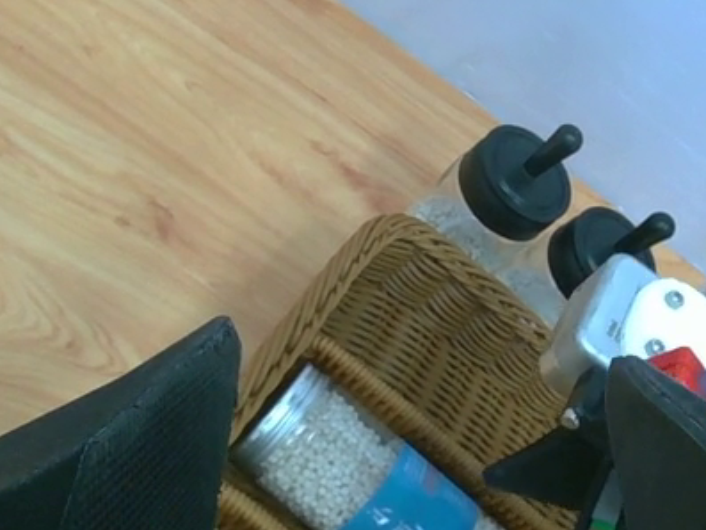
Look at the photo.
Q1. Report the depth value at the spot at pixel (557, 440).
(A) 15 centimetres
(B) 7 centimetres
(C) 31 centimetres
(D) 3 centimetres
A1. C

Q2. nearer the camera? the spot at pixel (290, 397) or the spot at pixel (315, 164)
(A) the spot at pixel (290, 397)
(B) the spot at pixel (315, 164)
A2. A

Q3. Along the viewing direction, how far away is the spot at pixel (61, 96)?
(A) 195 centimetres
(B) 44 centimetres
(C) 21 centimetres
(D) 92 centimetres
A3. B

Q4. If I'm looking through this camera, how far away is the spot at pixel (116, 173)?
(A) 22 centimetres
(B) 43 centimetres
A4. B

